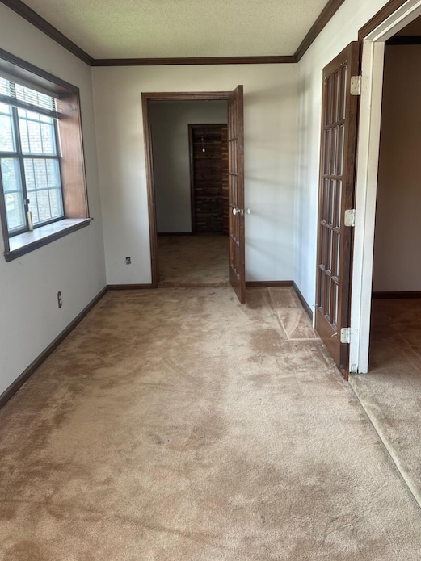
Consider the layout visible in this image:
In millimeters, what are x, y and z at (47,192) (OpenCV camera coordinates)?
(-1427, -774, 3879)

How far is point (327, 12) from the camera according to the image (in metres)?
3.03

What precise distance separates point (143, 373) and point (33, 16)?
258cm

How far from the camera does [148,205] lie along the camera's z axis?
4.85m

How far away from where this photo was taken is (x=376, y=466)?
206 cm

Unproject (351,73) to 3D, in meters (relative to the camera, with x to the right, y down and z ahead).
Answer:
(0.83, -1.22, 2.51)

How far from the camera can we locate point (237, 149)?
13.3 feet

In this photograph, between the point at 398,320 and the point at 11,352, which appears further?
the point at 398,320

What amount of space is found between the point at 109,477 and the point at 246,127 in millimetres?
3740

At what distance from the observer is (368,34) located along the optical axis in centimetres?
238

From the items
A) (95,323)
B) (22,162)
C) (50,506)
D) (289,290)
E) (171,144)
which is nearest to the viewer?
(50,506)

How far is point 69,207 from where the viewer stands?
4311 millimetres

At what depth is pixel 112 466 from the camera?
7.03 feet

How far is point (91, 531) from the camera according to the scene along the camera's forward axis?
1.78 m

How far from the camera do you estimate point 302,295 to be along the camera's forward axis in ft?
14.6

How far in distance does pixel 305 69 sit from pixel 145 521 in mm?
3968

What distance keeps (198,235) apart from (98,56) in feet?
14.5

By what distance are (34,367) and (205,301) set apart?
6.26 feet

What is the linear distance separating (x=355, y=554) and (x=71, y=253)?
3.14 m

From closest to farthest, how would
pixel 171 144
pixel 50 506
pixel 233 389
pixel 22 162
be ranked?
pixel 50 506 < pixel 233 389 < pixel 22 162 < pixel 171 144

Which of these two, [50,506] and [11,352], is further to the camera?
[11,352]

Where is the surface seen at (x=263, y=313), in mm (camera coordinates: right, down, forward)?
(502, 313, 4187)

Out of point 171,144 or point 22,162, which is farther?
point 171,144
